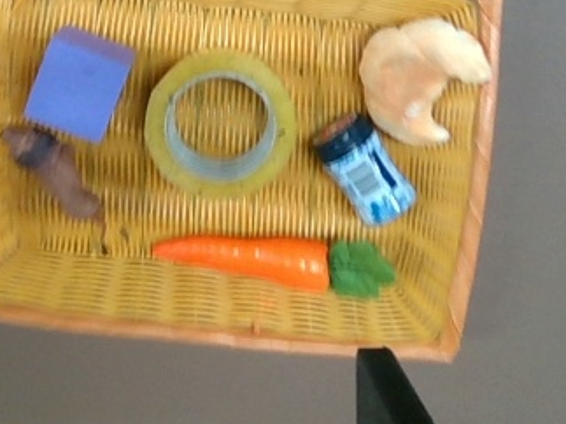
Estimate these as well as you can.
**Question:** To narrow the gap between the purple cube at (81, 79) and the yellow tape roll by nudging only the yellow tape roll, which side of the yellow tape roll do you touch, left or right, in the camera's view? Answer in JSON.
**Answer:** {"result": "right"}

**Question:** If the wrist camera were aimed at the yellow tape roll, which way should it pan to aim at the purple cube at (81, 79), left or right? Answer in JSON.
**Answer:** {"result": "left"}

